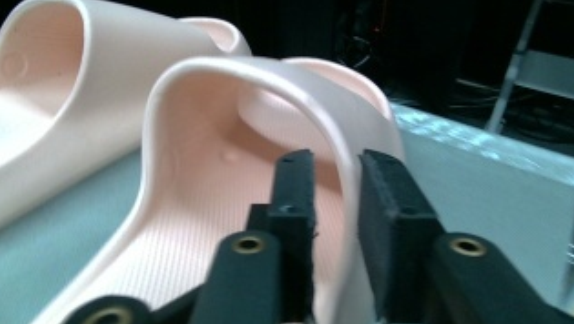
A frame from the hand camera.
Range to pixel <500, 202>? 20.1 cm
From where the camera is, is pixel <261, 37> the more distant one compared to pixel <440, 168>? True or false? true
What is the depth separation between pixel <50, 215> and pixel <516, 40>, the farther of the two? 142.0 cm
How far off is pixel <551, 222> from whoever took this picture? 19.0 cm
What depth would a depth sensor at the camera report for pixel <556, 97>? 176.4 cm
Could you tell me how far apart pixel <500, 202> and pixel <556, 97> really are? 195.2 cm
